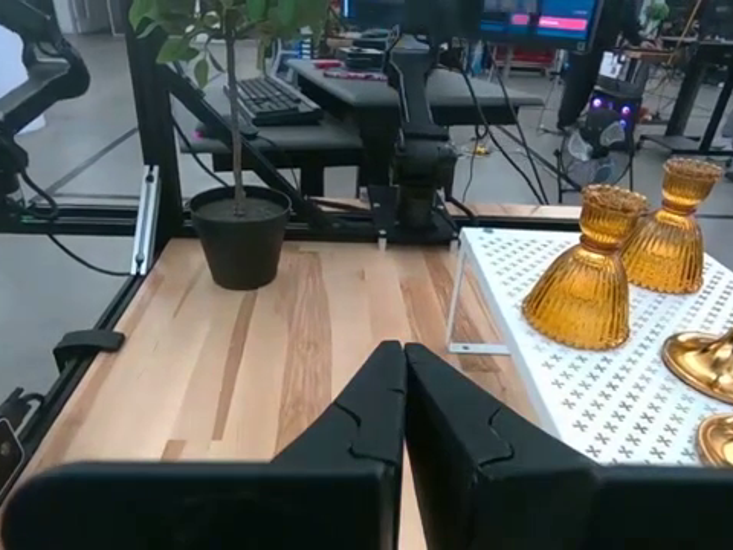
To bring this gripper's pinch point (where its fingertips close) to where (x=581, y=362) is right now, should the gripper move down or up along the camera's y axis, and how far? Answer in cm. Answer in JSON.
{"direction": "down", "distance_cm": 3.3}

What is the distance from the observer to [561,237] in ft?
1.484

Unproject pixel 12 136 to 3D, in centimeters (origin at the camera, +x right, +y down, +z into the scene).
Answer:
(-48.3, -18.9, 65.7)

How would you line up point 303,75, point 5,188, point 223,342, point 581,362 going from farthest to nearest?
point 303,75
point 5,188
point 223,342
point 581,362

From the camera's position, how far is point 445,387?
0.260 ft

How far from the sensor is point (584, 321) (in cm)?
30.9

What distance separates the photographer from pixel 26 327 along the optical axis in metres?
1.895

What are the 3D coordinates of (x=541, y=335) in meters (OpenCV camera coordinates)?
(0.111, 0.038, 0.315)

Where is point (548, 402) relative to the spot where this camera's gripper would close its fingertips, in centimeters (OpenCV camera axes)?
(8.9, 4.9, 15.4)

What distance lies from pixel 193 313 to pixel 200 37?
29.4 centimetres

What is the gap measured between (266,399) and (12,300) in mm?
2142

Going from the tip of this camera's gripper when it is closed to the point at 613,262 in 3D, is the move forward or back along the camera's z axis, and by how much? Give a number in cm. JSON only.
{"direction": "forward", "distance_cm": 20.1}

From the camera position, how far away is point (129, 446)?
0.383 m

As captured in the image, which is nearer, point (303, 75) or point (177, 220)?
point (177, 220)

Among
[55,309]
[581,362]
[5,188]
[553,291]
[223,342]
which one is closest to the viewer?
[581,362]

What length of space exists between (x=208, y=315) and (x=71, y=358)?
0.460 feet

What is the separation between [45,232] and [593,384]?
0.743 metres

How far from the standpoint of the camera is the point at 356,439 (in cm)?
6.3

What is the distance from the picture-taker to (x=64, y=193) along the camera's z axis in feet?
9.724

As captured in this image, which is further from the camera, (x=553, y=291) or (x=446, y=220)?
(x=446, y=220)

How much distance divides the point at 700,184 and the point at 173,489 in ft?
1.400

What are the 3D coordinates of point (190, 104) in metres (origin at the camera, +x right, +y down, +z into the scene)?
(-0.225, -0.217, 0.623)

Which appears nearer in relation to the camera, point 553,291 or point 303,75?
point 553,291

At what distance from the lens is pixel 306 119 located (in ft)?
3.515

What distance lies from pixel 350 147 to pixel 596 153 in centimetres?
302.7

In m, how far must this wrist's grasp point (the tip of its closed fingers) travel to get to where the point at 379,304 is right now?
0.481

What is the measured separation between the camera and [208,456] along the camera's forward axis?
382 mm
